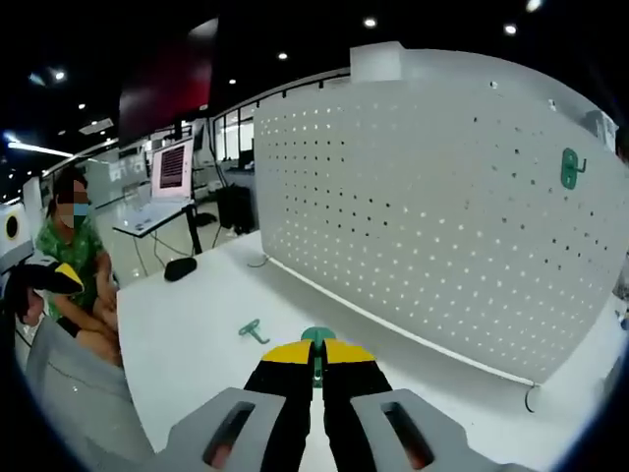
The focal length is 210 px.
- Please report the distance between the lens and the plate located at <442, 216>. Use inches.
- about 8.6 inches
- Which is more close to camera, the spot at pixel <343, 94> or the spot at pixel <194, 92>?
- the spot at pixel <343, 94>
- For the spot at pixel <221, 155> and the spot at pixel <354, 145>, how much farther from the camera is the first (inches)?
- about 211.9 inches
- Which one is farther, camera-wise: the spot at pixel <200, 354> or the spot at pixel <322, 287>?
- the spot at pixel <322, 287>
- Give me the range from the camera to the spot at pixel <442, 99>. Use inches.
- about 6.3 inches
